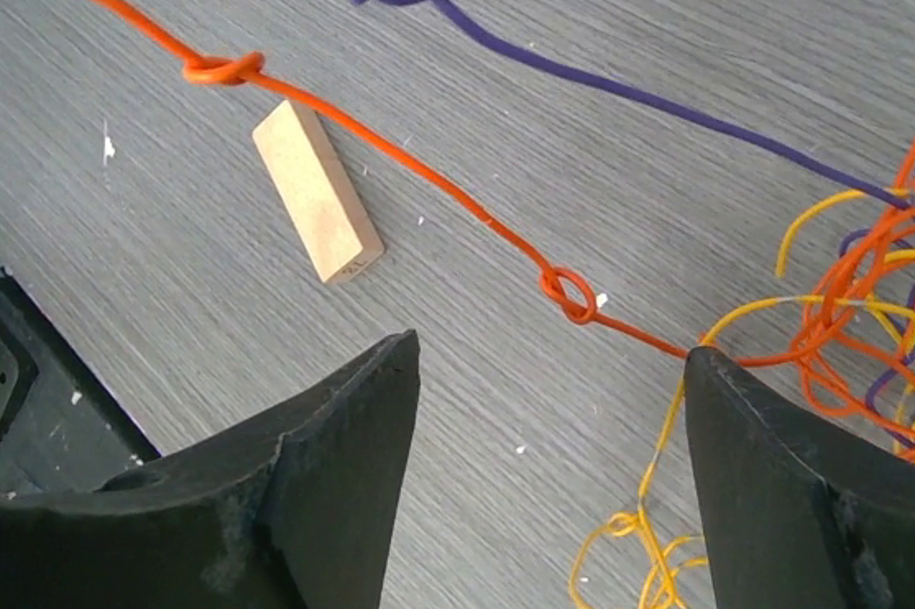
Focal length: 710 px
Prompt: how long is the small wooden block at column 304, row 166 actually, not in the image
Tell me briefly.
Response: Probably 8 cm.

Prompt: Planning a pinch grasp on the small wooden block at column 304, row 166: how wide is it? Tell me briefly.
Response: It measures about 3 cm.

Prompt: Where along the depth axis is the small wooden block at column 304, row 166, counting from the camera? Tell me briefly.
Response: It's roughly 28 cm from the lens.

